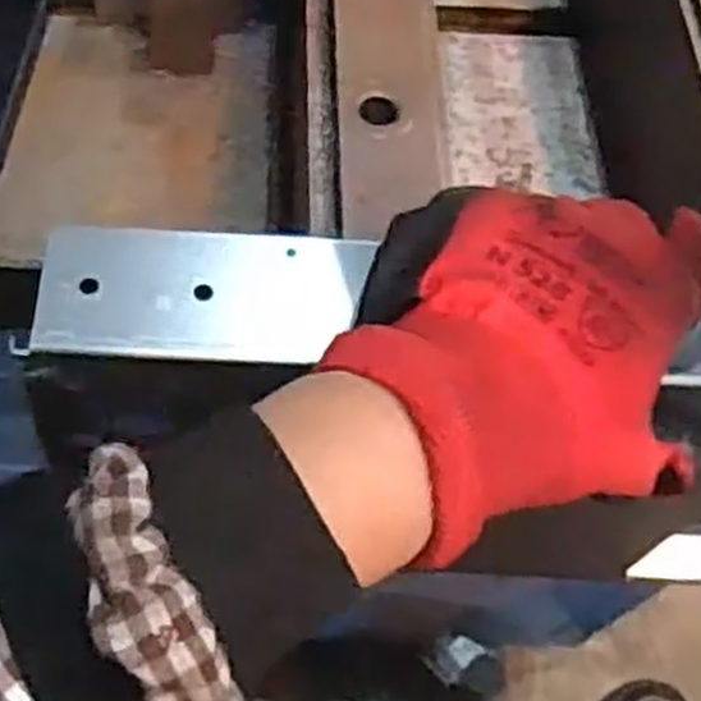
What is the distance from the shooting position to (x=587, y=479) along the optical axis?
279 mm

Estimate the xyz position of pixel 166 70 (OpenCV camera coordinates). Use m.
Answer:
(-0.084, -0.128, 0.447)

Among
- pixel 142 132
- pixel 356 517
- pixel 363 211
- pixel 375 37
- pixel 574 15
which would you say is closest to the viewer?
pixel 356 517

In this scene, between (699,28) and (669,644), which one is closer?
(699,28)

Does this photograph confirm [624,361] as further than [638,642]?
No

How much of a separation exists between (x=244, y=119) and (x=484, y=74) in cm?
11.7

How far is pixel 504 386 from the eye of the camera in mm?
255

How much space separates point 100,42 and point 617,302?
285mm

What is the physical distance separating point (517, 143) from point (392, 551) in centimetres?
26.2

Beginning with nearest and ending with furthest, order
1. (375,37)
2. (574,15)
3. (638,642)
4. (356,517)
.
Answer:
(356,517)
(375,37)
(574,15)
(638,642)

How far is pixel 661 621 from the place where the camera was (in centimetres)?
117.7

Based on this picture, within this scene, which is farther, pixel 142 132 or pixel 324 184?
pixel 142 132

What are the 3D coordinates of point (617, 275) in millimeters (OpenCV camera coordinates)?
(73, -21, 288)

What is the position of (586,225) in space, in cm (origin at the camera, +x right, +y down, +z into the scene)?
(6.7, -3.6, 29.6)

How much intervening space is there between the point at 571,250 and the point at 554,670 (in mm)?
921

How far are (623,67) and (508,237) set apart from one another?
0.815ft

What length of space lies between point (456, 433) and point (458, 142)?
0.239 meters

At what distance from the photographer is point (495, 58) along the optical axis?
482 mm

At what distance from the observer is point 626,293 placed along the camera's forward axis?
0.938 ft

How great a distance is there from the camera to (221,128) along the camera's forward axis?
44.1 cm

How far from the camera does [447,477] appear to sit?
0.245 metres

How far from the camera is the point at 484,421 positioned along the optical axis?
249 mm

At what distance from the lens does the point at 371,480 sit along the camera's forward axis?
24.5 cm
